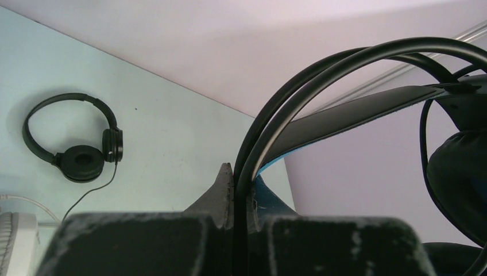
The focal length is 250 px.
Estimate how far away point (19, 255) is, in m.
0.300
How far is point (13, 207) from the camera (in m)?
0.384
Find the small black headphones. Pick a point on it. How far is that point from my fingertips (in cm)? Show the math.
Where the fingertips would meet: pixel (241, 168), depth ≈ 14.9 cm
Small black headphones: pixel (80, 163), depth ≈ 44.4 cm
Ahead = object depth − fingertip depth = 44.4 − 14.9 = 29.5 cm
Right of the fingertips ≈ -29.7 cm
Down from the fingertips ≈ 2.8 cm
Total distance = √(ahead² + right² + down²) = √(29.5² + (-29.7)² + 2.8²) = 42.0 cm
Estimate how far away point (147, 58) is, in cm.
66.6
